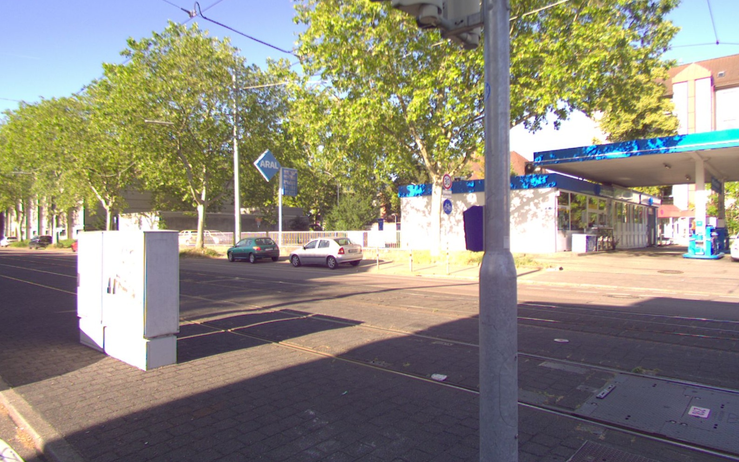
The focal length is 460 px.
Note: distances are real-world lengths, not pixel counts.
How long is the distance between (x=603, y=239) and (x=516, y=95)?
26.2 m

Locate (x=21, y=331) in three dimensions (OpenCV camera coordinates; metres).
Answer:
(-5.03, 1.42, 6.77)

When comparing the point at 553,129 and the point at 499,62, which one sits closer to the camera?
the point at 499,62

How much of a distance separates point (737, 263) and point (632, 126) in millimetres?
34949

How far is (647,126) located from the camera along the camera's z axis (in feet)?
170

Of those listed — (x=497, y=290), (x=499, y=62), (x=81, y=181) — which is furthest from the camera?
(x=81, y=181)

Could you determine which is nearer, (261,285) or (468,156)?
(261,285)

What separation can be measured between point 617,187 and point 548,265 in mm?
17210

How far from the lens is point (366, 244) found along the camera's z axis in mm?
30915

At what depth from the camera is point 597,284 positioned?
45.5 feet

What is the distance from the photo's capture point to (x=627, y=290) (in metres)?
12.5

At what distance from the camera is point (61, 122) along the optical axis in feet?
124

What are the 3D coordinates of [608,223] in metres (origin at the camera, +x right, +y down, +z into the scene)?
(15.24, -0.47, 29.46)

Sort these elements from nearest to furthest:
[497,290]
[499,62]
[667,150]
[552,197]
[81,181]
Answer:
[499,62], [497,290], [667,150], [552,197], [81,181]

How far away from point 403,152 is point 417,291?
48.0ft

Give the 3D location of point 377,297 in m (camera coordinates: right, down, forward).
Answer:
(0.19, 1.37, 9.78)

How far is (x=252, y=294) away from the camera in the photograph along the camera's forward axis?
35.2ft

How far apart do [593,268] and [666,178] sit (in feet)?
52.7

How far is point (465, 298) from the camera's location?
9570mm

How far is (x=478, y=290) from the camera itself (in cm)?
1174

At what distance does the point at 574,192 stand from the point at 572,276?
417 inches

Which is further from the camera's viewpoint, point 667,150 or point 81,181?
point 81,181

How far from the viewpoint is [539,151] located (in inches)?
903
